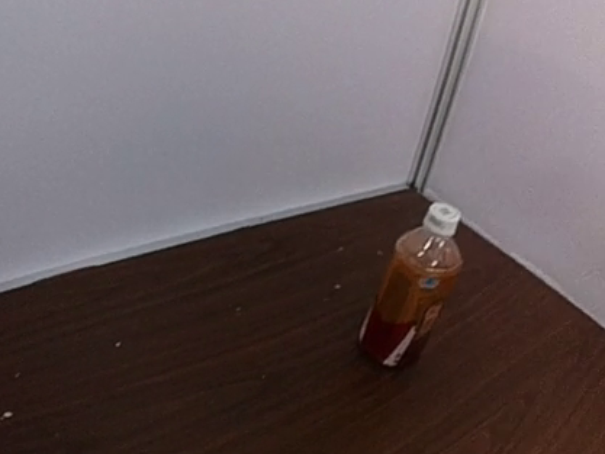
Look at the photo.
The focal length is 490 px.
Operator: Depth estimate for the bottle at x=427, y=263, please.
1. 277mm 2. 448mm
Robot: 2
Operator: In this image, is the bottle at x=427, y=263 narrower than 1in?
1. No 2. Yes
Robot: 1
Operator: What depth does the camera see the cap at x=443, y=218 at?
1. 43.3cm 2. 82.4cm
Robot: 1
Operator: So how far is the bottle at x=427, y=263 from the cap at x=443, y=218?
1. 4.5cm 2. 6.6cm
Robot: 1
